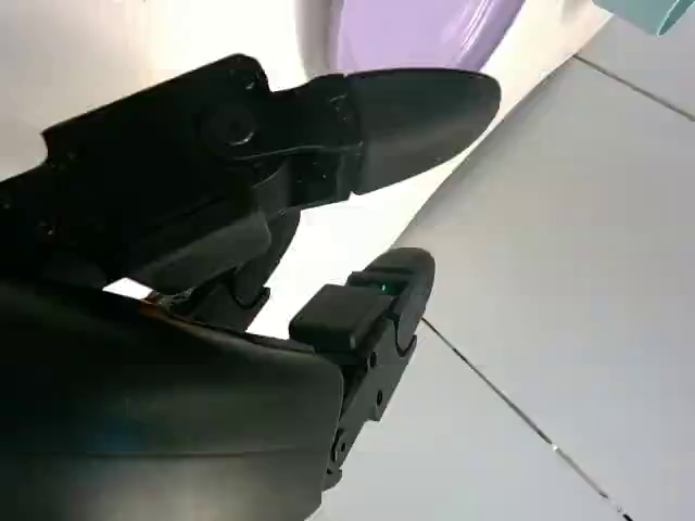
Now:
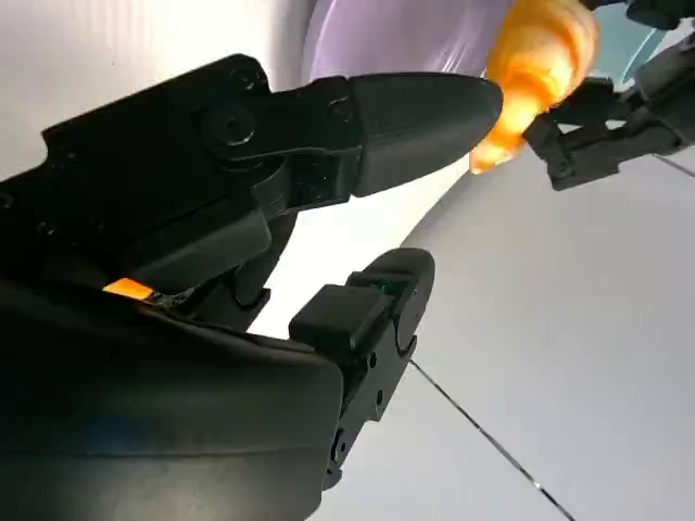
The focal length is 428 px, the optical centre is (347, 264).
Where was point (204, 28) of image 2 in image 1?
out of view
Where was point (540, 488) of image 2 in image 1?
[557, 450]
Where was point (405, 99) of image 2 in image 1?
on the gripper
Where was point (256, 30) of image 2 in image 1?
out of view
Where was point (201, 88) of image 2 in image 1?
on the gripper
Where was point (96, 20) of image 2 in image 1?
out of view
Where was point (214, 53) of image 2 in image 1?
out of view
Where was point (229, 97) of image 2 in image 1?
on the gripper
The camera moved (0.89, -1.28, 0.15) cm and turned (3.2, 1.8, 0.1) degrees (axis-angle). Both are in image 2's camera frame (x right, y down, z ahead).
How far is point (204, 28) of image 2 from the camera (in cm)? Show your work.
Match in image 1: out of view, so can't triangulate
Estimated depth ≈ 19.1 cm
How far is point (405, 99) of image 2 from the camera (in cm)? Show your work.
Match in image 1: it moves with the camera, so can't triangulate
Estimated depth ≈ 7.9 cm
